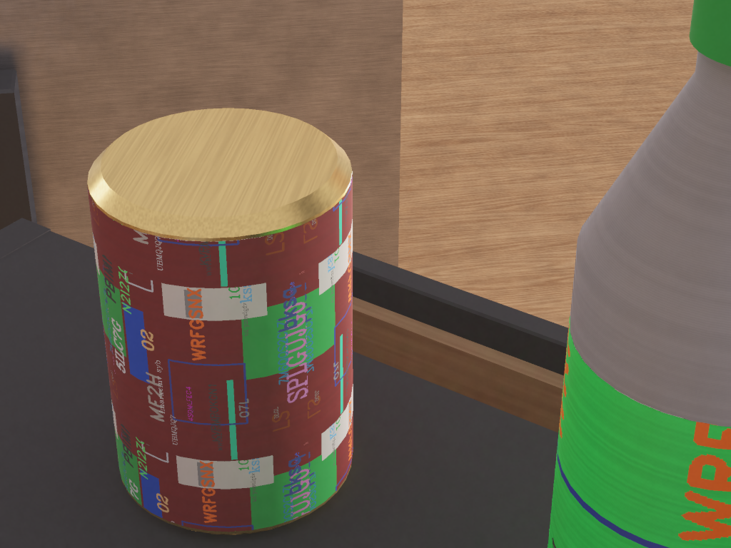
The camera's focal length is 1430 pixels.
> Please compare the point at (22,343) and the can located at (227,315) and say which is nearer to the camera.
The can located at (227,315)
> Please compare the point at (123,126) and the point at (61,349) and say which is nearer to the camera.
The point at (61,349)
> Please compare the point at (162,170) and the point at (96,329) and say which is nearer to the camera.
The point at (162,170)
